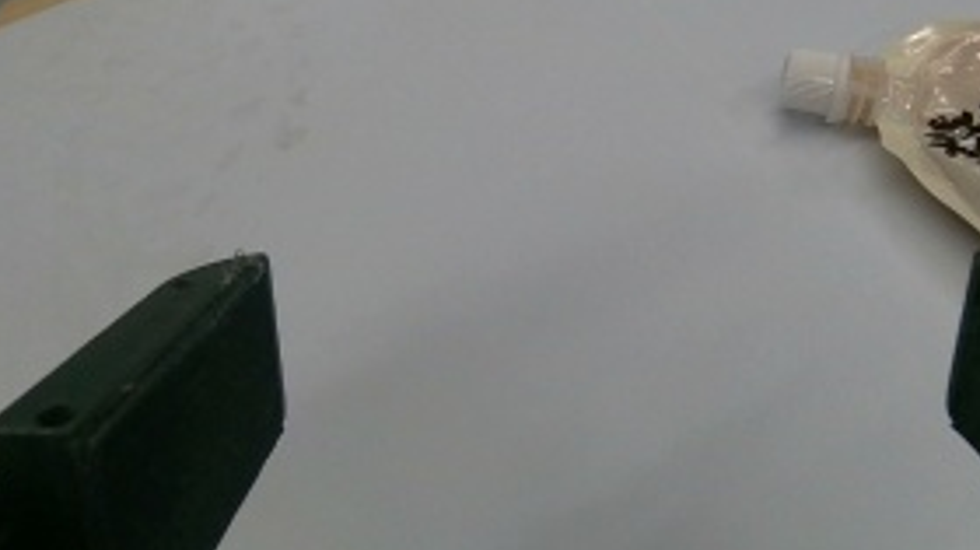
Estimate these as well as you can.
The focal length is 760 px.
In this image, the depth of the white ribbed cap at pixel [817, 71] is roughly 213 millimetres.
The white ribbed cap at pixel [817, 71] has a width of 17 millimetres.
